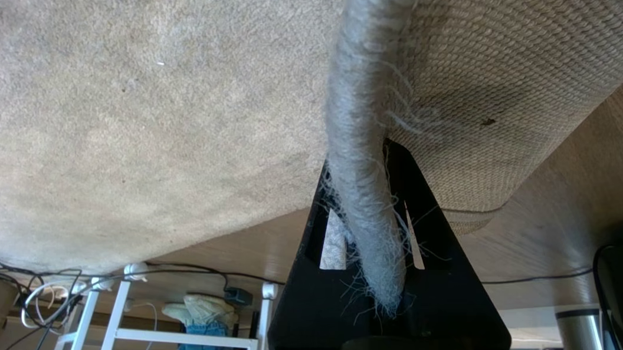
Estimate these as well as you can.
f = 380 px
From where this photo was taken, how far away is the spot at pixel (65, 286), in mm? Digits only.
1171
Need to know if the spot at pixel (234, 324) is further from the camera than the spot at pixel (10, 41). (Y/N)
Y.
Estimate, in the real 3D scene, the distance from the spot at pixel (10, 41) to the spot at pixel (65, 286). Answer in mm. Digits only.
1091
Of the spot at pixel (120, 217) and the spot at pixel (139, 89), which is a longer way from the camera?
spot at pixel (120, 217)
Tell me the distance between the camera and the spot at pixel (290, 57). Answer in mm. Digits only.
294
Give the depth of the spot at pixel (165, 52) relative to the camera. Answer in mm. Digits only.
301
